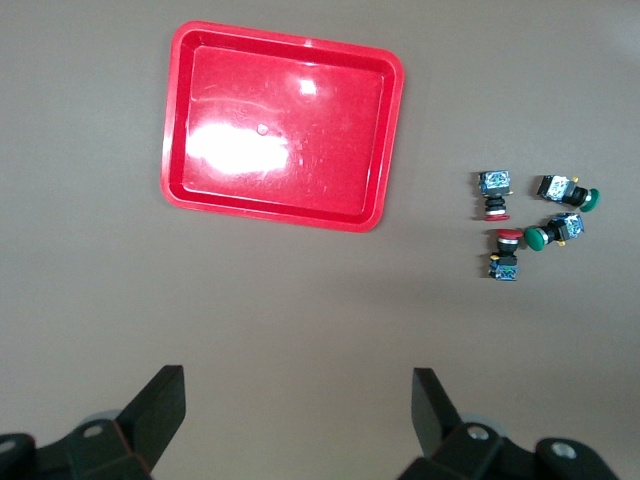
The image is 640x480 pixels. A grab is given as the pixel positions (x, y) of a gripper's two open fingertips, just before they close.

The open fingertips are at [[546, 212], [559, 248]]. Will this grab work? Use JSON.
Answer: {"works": true}

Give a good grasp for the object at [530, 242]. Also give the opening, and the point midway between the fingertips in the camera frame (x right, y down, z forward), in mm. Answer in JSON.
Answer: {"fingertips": [[544, 214], [555, 249]], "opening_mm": 61, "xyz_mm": [363, -20, 615]}

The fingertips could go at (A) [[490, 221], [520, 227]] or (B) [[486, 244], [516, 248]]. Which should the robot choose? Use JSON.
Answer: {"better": "B", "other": "slips"}

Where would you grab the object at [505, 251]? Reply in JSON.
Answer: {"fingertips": [[479, 254], [519, 254]]}

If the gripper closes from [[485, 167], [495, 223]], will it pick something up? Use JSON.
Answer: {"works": true}

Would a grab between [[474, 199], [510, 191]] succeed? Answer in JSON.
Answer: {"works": true}

